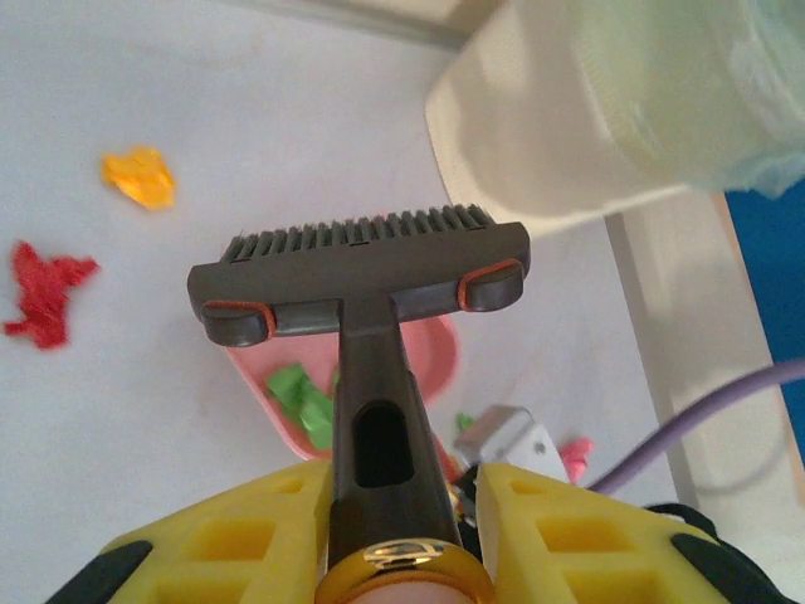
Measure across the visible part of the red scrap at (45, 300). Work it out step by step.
True size ≈ 5.5 cm
Edge pixels: (35, 343), (56, 259)
Size in the image = √((56 − 35)² + (343 − 259)²) = 87 px
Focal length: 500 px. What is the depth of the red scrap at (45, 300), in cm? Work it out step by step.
Depth = focal length × true size / size in the image = 500 × 5.5 / 87 = 31.6 cm
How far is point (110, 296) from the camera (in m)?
0.343
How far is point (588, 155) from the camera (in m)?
0.383
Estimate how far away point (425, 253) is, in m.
0.191
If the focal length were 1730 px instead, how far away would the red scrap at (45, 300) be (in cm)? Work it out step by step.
Depth = focal length × true size / size in the image = 1730 × 5.5 / 87 = 109.4 cm
